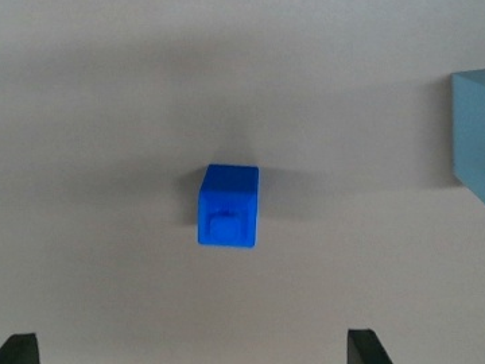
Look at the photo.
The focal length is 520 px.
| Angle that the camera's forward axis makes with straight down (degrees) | 20° |
